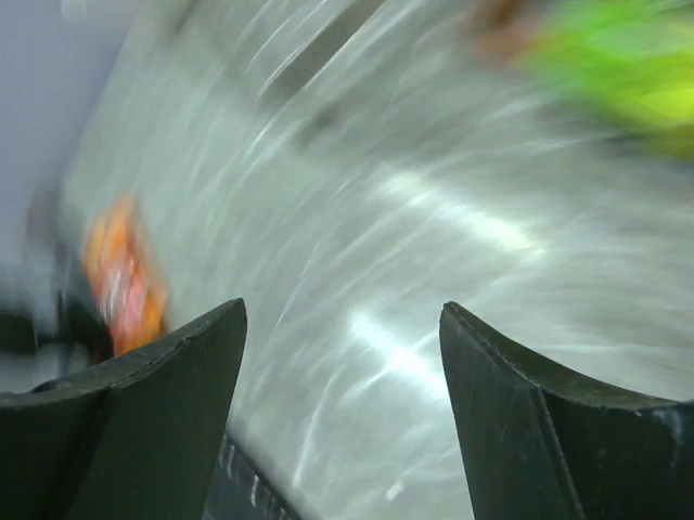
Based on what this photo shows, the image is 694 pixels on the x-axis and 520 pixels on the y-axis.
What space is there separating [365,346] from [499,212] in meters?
0.153

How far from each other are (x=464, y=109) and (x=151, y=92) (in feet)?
1.532

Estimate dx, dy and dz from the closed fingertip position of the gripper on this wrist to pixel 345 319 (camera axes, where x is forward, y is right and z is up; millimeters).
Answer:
(226, -4, -35)

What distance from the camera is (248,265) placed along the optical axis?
17.58 inches

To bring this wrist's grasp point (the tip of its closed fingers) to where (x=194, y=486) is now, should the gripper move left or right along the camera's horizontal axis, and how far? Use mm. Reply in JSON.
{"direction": "left", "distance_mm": 35}

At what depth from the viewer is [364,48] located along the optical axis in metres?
0.413

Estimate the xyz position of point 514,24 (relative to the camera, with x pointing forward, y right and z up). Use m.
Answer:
(0.336, 0.126, 0.186)

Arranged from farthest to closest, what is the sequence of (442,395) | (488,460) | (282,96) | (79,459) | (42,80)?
1. (42,80)
2. (282,96)
3. (442,395)
4. (488,460)
5. (79,459)

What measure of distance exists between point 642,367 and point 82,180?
748mm

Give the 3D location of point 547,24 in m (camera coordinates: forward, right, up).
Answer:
(0.321, 0.146, 0.178)

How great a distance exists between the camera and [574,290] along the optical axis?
0.943 ft

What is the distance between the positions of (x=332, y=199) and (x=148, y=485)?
338 mm

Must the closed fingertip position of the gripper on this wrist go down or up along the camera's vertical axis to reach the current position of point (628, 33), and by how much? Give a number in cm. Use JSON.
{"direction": "up", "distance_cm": 13.8}

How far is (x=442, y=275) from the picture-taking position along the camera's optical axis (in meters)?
0.336

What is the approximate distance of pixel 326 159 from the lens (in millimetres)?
415

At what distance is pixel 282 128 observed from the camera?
454 millimetres

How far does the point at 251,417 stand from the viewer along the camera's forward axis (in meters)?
0.413

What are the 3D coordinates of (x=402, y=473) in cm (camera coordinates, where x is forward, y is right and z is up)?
(32.8, 3.7, -16.7)

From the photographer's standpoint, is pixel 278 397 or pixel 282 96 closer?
pixel 278 397

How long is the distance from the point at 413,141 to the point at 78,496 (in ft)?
1.136

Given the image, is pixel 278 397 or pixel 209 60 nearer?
pixel 278 397

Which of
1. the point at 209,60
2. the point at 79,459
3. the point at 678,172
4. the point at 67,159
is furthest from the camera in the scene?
the point at 67,159

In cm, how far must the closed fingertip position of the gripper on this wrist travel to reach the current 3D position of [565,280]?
20.6

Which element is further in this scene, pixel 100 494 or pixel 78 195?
pixel 78 195

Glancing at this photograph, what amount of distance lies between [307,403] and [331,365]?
43 millimetres

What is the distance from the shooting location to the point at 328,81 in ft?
1.413

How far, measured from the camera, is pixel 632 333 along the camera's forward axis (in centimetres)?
26.6
